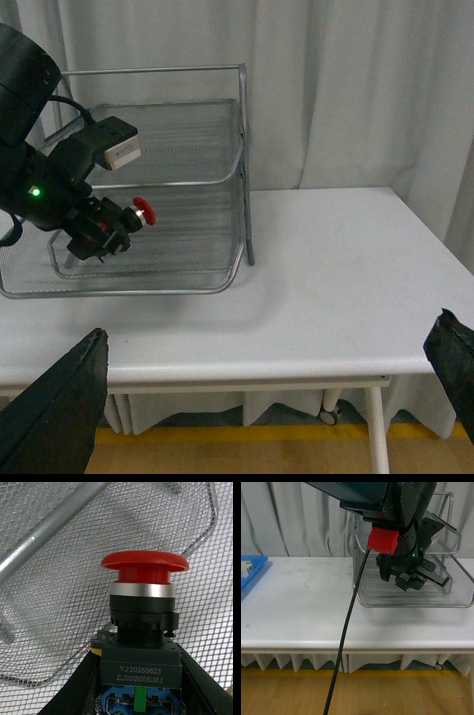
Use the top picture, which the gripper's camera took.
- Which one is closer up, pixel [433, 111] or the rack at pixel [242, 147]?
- The rack at pixel [242, 147].
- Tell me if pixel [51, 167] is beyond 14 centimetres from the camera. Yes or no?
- Yes.
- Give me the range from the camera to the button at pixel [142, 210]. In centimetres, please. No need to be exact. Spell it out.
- Forty-one centimetres.
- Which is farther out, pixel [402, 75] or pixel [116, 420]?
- Pixel [116, 420].
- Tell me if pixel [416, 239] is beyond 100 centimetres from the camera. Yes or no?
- No.
